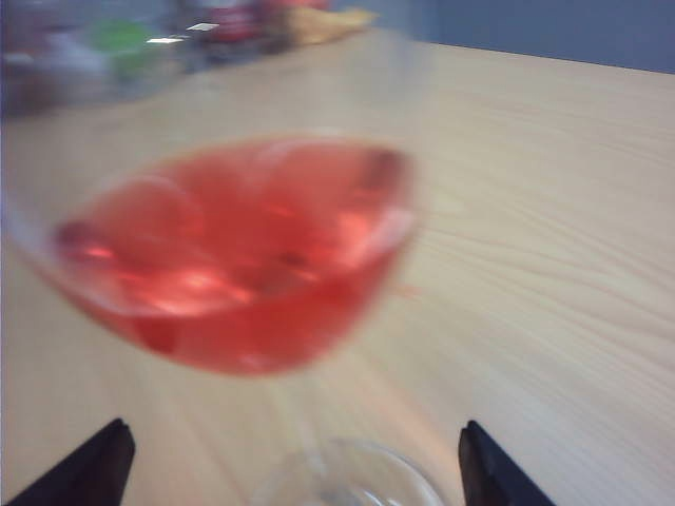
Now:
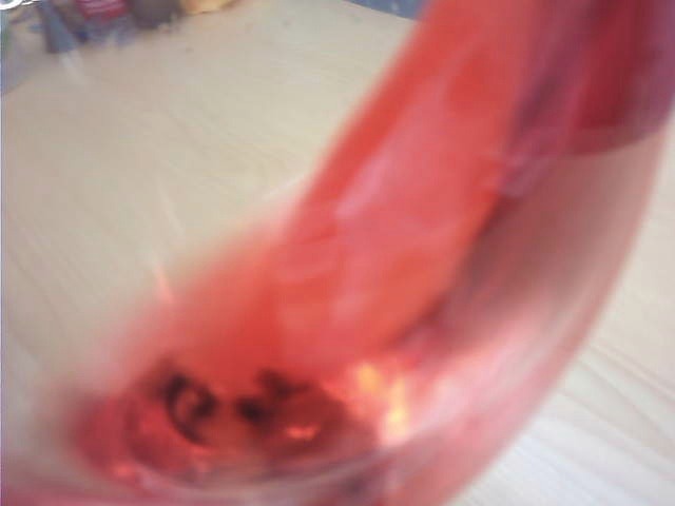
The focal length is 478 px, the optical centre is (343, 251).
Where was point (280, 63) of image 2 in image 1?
[378, 79]
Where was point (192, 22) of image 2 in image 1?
[304, 53]
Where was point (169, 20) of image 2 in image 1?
[282, 50]
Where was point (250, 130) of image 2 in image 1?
[345, 123]
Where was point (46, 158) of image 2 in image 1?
[172, 141]
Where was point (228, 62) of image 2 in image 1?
[332, 80]
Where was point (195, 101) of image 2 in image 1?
[300, 105]
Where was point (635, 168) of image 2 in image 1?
out of view
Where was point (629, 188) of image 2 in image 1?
out of view
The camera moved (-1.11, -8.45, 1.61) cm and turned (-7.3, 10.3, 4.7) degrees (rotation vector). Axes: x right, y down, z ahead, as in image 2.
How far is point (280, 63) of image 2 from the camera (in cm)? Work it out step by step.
In image 1: (378, 79)
Lens distortion: small
With the camera's turn undone = (378, 79) rotated by (7.3, -10.3, -4.7) degrees = (274, 6)
Parallax in y = 6 - 63 = -57 px
Pixels from centre = 6 - 251 = -245 px
Depth = (focal length * move down - pixels from centre * move ahead) / parallax = (478 * (-8.45) - (-245) * 1.61) / (-57) = (-4039.1 - (-394.45)) / (-57) = -3644.65 / (-57) = 63.9 cm
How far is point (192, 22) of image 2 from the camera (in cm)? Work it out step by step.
In image 1: (304, 53)
Lens distortion: small
With the camera's turn undone = (304, 53) rotated by (7.3, -10.3, -4.7) degrees = (189, -24)
Parallax in y = -24 - 22 = -46 px
Pixels from centre = -24 - 251 = -275 px
Depth = (focal length * move down - pixels from centre * move ahead) / parallax = (478 * (-8.45) - (-275) * 1.61) / (-46) = (-4039.1 - (-442.75)) / (-46) = -3596.35 / (-46) = 78.2 cm
